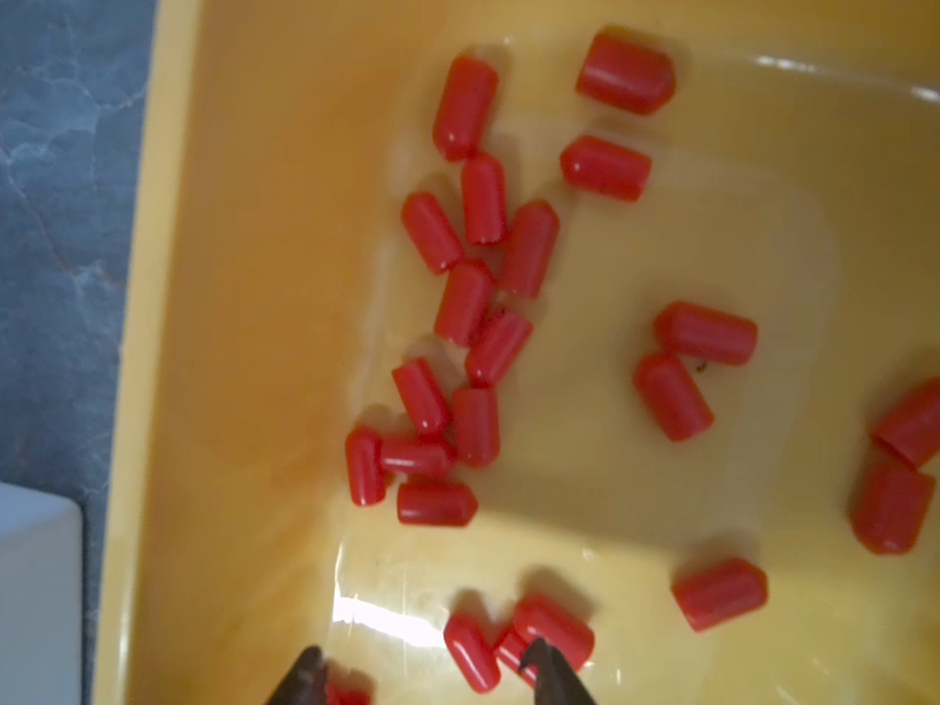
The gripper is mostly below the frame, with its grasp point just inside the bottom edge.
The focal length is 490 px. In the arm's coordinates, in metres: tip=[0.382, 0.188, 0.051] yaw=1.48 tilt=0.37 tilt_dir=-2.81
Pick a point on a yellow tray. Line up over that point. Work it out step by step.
Yellow tray: at (148, 355)
Spot straight below the gripper: (450, 587)
Error right in the image ≈ -0.034 m
Error up in the image ≈ 0.059 m
Image right, in the arm's axes = (cos(yaw), sin(yaw)) = (cos(1.48), sin(1.48)) = (0.091, 0.996)
Image up, in the arm's axes = (-sin(yaw), cos(yaw)) = (-0.996, 0.091)
Move = error right × image right + error up × image up = -0.034 × (0.091, 0.996) + 0.059 × (-0.996, 0.091) = (-0.062, -0.028) m
Target = tip + move = (0.382, 0.188) + (-0.062, -0.028) = (0.320, 0.160) m
Length of the move = √((-0.062)² + (-0.028)²) = 0.068 m
Lined up already (within 0.02 m)? 0.068 ≥ 0.02, so no
